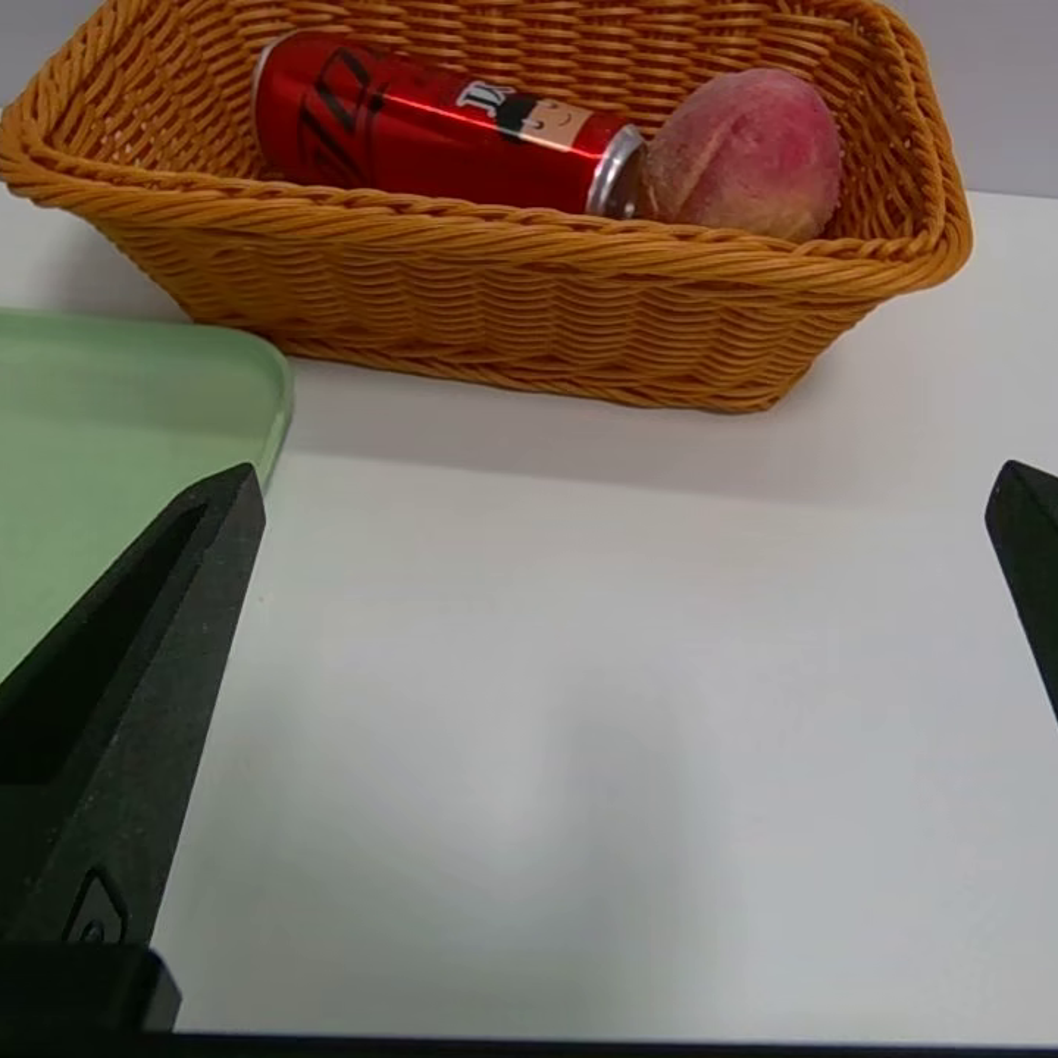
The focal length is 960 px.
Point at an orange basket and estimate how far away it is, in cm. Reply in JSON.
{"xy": [653, 313], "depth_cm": 30.3}
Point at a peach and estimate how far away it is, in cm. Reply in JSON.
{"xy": [744, 166], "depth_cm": 32.6}
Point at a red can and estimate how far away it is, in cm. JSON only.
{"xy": [385, 122], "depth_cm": 36.2}
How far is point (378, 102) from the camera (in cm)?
36.3
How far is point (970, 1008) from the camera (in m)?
0.225
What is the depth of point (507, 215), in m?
0.275
